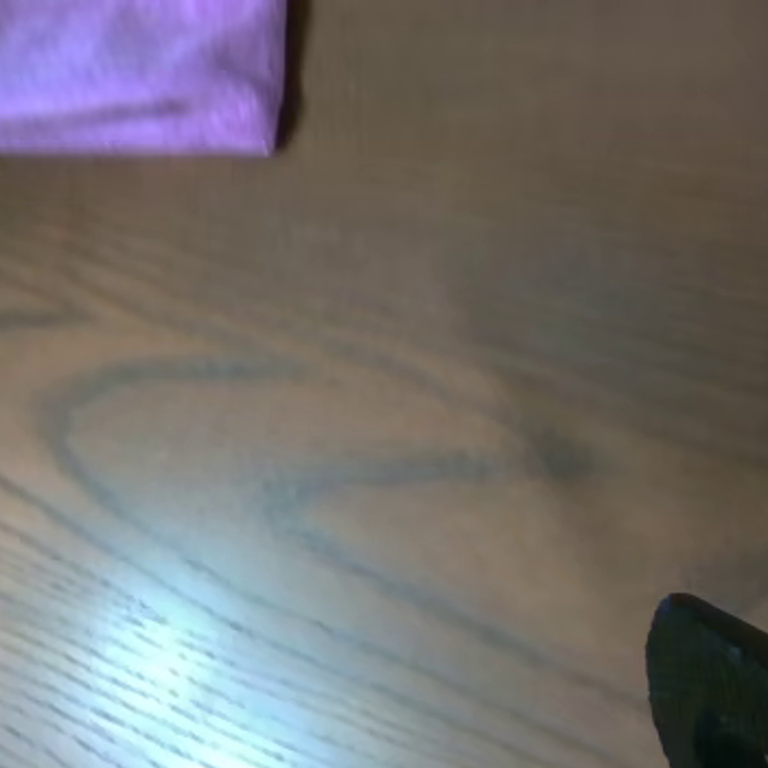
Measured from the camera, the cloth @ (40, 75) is 28 centimeters away.
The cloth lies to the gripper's left.
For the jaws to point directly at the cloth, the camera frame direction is up.
